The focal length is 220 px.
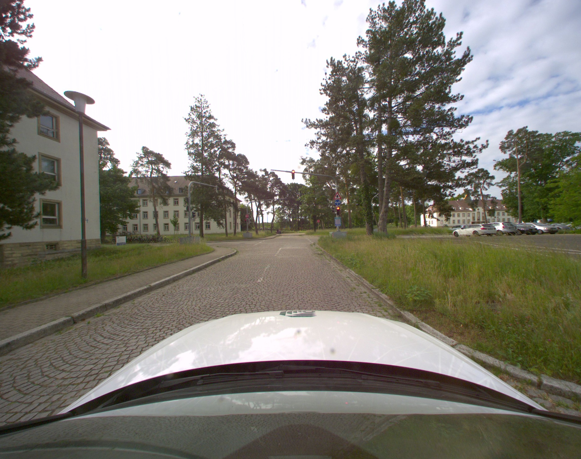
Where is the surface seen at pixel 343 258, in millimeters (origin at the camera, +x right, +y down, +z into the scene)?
(2244, 1385, 10022)

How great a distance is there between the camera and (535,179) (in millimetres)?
61378

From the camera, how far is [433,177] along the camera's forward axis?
21688 millimetres

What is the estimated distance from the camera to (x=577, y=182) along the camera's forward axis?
21.9 m

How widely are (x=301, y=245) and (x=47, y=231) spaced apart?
65.9ft

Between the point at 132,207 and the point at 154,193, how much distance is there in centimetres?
1856

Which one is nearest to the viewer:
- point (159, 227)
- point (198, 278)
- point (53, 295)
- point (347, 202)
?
point (53, 295)

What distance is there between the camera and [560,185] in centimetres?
2138

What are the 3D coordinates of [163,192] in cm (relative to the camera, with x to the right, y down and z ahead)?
(-3045, -829, 5058)

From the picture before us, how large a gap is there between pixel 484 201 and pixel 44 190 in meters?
104

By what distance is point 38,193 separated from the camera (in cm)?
794

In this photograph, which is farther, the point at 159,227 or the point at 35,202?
the point at 159,227

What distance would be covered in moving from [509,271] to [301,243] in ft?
60.3

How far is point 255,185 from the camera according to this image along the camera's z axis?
41.0 m

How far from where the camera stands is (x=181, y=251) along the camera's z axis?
12.3 meters

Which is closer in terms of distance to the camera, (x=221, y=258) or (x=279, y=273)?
(x=279, y=273)

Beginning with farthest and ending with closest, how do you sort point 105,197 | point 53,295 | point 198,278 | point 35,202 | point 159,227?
point 159,227, point 105,197, point 35,202, point 198,278, point 53,295

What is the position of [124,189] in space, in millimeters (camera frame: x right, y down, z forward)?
(-25540, -5748, 32543)

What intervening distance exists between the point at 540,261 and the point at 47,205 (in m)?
31.2

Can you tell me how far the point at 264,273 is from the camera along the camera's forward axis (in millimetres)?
7499

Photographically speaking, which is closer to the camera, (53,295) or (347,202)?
(53,295)

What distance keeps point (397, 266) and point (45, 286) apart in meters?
8.88

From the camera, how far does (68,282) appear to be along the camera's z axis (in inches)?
234
